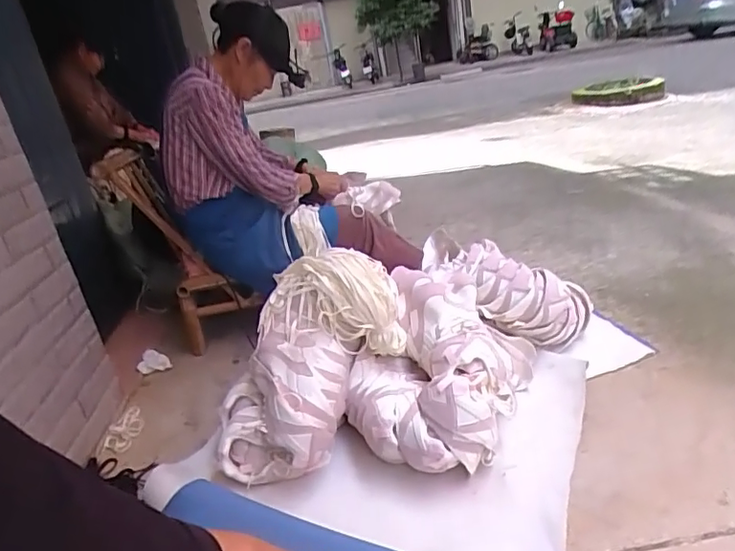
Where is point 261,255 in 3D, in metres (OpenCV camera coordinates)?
(-0.274, -0.051, 1.410)

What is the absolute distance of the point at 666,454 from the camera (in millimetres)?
1034

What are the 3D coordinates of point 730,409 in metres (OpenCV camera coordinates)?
(0.750, 0.278, 1.124)

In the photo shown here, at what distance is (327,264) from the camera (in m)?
1.133

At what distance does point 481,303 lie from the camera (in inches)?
52.10

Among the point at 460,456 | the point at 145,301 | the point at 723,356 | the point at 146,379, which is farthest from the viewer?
the point at 145,301

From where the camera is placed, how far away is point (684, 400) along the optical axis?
117.0cm

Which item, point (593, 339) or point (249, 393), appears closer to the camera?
point (249, 393)

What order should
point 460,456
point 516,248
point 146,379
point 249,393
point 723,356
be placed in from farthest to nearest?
point 516,248 > point 146,379 > point 723,356 > point 249,393 > point 460,456

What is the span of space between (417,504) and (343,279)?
46.9cm

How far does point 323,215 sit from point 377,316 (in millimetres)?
603

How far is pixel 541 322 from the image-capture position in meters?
1.305

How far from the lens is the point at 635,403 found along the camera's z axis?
3.914 feet

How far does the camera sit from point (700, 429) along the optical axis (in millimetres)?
1084

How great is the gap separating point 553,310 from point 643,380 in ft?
0.835

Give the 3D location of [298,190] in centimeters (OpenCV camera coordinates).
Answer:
(-19.9, -24.3, 156.4)

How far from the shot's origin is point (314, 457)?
1033 mm

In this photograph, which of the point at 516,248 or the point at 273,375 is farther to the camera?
the point at 516,248

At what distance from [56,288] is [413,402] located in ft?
2.787

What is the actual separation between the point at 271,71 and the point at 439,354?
0.928 m

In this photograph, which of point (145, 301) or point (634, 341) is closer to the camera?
point (634, 341)

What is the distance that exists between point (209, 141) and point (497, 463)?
105.4 cm

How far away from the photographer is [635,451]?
41.41 inches
